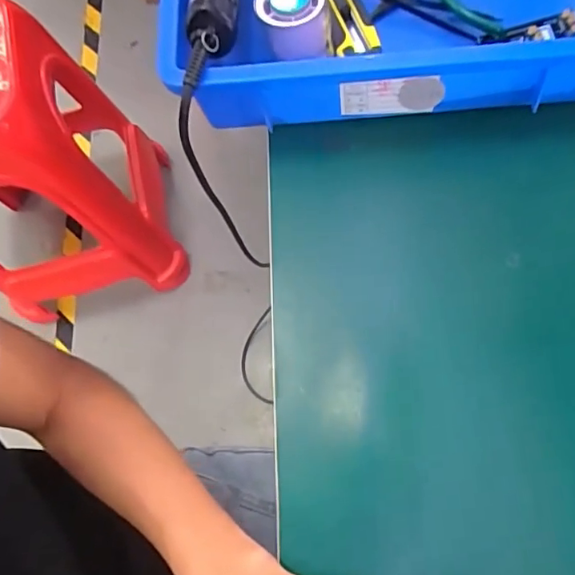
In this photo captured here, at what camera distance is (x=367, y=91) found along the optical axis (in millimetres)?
416

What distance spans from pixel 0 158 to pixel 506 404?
0.871 metres

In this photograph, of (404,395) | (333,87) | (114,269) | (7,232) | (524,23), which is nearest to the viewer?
(333,87)

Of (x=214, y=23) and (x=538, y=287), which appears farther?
(x=538, y=287)

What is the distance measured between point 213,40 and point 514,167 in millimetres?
256

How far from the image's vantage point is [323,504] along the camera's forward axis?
54.1cm

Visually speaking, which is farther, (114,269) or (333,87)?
(114,269)

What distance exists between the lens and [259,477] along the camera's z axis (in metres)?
0.499

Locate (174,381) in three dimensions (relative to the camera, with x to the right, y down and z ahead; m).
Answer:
(-0.262, 0.235, 1.244)

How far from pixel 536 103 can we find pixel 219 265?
1.022 metres

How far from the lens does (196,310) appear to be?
1302 mm

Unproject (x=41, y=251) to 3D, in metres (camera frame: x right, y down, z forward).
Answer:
(-0.669, -0.086, 1.546)

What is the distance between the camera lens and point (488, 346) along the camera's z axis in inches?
19.17

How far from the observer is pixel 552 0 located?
44.5cm

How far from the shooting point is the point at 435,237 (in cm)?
46.9

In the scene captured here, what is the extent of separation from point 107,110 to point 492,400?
3.794 feet

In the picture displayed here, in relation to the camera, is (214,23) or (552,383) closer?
(214,23)

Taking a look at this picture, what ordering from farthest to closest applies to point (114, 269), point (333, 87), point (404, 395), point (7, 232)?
point (7, 232) → point (114, 269) → point (404, 395) → point (333, 87)

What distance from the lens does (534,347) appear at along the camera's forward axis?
47.0 centimetres

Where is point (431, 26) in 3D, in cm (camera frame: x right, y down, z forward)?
(13.6, -23.7, 47.3)

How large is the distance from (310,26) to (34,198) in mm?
1275

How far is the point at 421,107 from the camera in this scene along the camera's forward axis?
42.7cm

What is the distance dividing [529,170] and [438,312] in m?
0.162
